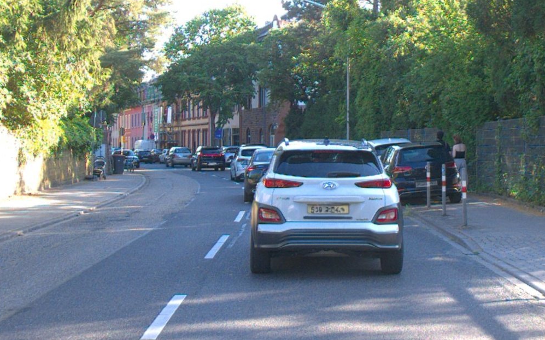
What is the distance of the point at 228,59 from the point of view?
71926 millimetres

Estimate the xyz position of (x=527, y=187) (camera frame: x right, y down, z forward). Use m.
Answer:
(5.76, 0.38, 19.70)

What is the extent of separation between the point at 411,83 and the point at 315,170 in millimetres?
25196

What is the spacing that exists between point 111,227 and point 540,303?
10554 mm

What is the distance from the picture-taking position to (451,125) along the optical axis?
2828cm

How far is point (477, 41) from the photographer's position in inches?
981

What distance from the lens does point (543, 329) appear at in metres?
7.29

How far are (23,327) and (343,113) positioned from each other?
40.5 meters

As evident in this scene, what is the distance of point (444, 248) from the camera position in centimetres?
1307

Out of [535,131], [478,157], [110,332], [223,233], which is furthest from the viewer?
[478,157]

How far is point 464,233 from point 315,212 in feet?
17.9

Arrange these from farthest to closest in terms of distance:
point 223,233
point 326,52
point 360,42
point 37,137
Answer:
1. point 326,52
2. point 360,42
3. point 37,137
4. point 223,233

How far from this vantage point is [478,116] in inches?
954

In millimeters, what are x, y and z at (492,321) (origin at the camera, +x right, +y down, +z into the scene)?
(1942, 1277, 7737)

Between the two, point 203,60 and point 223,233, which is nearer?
point 223,233

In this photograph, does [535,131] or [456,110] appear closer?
[535,131]

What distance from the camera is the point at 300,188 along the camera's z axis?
9708 millimetres

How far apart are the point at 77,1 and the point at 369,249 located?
14.9m

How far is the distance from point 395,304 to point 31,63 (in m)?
17.2

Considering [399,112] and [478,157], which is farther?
[399,112]

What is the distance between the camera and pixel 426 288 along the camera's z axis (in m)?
9.45

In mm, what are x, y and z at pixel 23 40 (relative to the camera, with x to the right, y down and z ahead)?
(-6625, -3300, 23793)

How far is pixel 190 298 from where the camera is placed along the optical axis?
892cm
